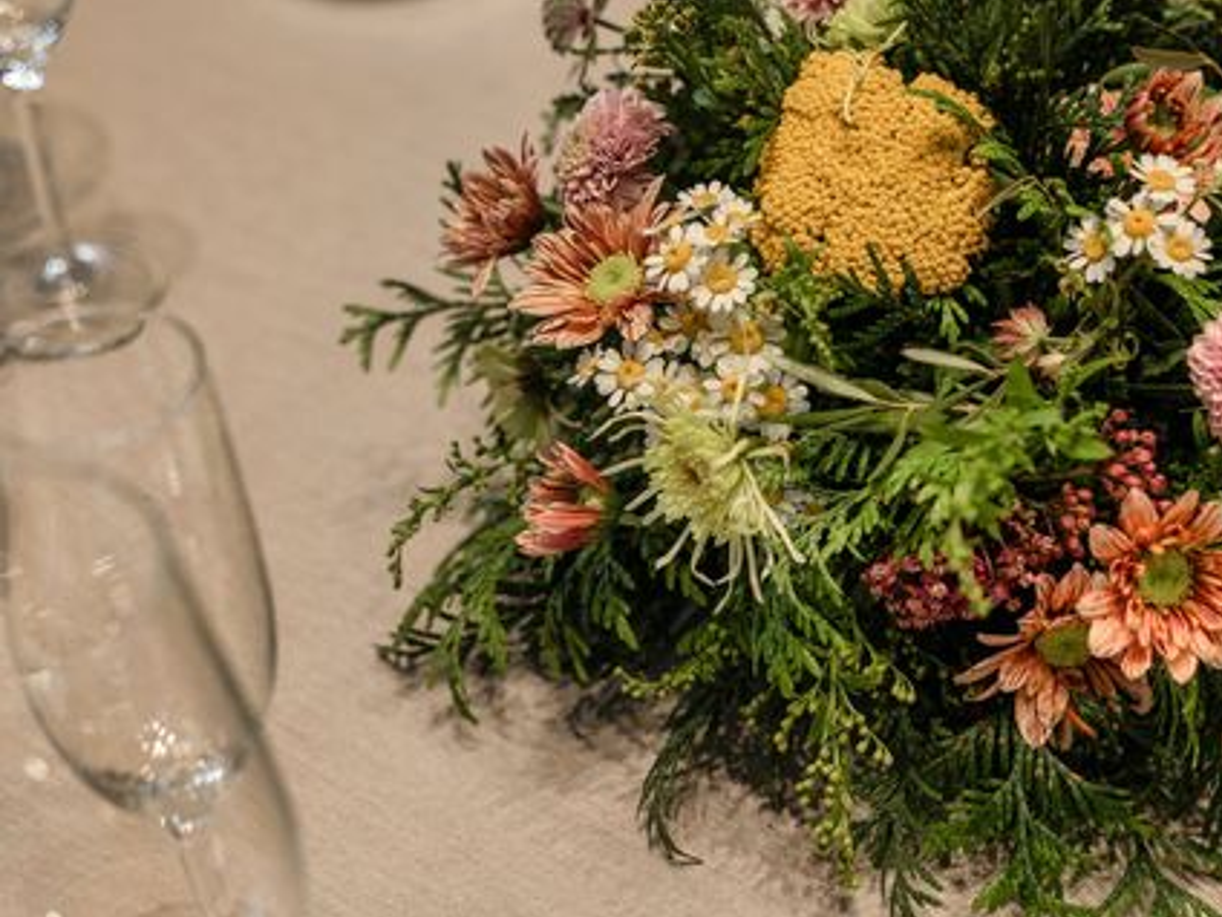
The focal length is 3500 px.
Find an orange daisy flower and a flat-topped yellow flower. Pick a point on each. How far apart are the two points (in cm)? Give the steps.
Orange daisy flower: pixel (1168, 589), depth ~ 92.4 cm
Flat-topped yellow flower: pixel (874, 174), depth ~ 95.9 cm
Gap in the image plane ~ 13.6 cm
Depth gap = 95.9 - 92.4 = 3.5 cm
Total distance = sqrt(gap in the image plane**2 + depth gap**2) = sqrt(13.6**2 + 3.5**2) = 14.0 cm
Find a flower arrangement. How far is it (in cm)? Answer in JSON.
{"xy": [1015, 370], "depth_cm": 93.2}
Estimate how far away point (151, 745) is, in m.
0.851
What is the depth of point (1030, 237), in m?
0.967
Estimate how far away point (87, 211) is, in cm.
124.3
